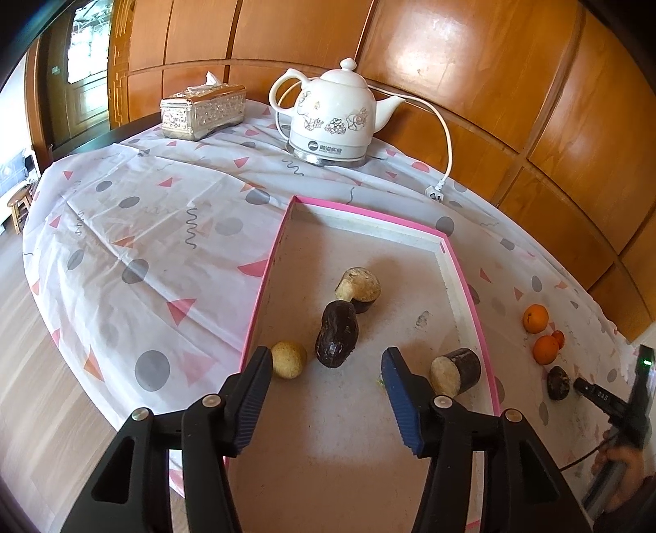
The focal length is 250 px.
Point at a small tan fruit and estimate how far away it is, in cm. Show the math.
Location: (290, 356)
Edges: (289, 341), (289, 379)
Apparent size = 379 - 341 = 38 px
True size: about 2.4 cm
Distance from the camera = focal length * true size / apparent size = 250 * 2.4 / 38 = 15.8 cm
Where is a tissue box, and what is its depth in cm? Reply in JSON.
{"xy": [192, 113], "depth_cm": 34.6}
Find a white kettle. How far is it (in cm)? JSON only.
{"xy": [335, 113], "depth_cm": 32.6}
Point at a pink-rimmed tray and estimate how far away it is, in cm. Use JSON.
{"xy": [326, 461], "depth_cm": 13.2}
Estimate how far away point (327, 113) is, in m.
0.33
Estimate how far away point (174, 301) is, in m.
0.18
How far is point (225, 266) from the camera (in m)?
0.22
